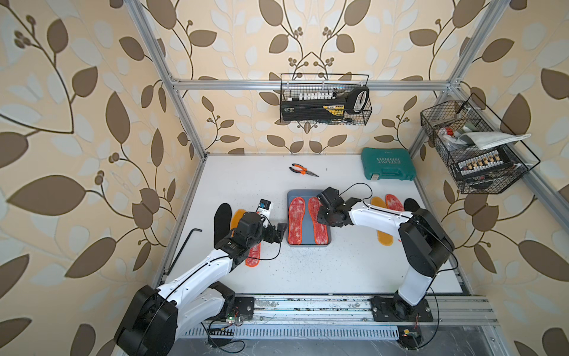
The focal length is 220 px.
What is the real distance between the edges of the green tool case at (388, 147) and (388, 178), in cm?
17.8
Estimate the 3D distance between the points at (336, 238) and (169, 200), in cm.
74.9
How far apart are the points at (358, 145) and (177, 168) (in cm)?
93.8
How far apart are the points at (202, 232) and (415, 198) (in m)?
0.995
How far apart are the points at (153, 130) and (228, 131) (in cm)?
35.5
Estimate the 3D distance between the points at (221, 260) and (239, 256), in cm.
5.9
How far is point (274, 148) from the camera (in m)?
1.228
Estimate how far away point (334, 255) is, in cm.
88.2
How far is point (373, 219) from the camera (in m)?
0.582
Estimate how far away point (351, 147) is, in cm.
122.6
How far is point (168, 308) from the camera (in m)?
0.418
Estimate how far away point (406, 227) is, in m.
0.492
